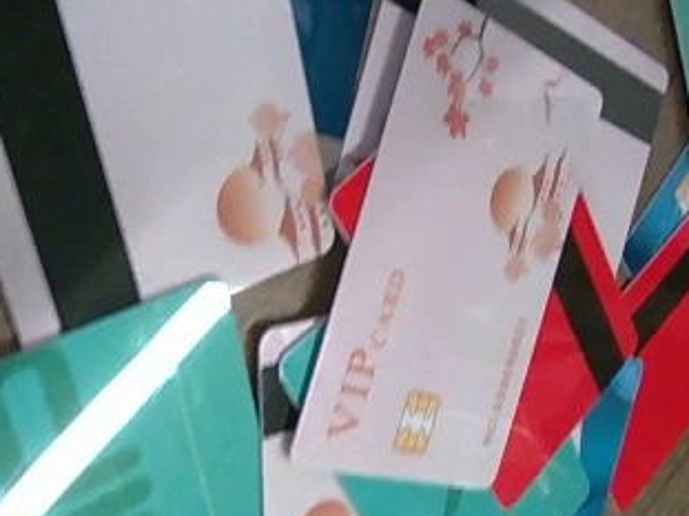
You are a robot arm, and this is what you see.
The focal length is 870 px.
Find the depth of the surface at (145, 32). Give it in centimeters. Leave out the unit.
=> 12.2
So how far away from us is the surface at (557, 366) in this picture? Give it in centimeters. Leave out the unit.
=> 18.8
How far does the camera sit from the surface at (131, 384)? Give it in centimeters. Leave out the unit.
=> 12.9
Depth of the surface at (526, 335) from the viewer? Give it in centimeters. Leave out the unit.
=> 17.9
Looking at this photo, what's the depth of the surface at (592, 249)? Give it in centimeters. Leave out the unit.
=> 19.0
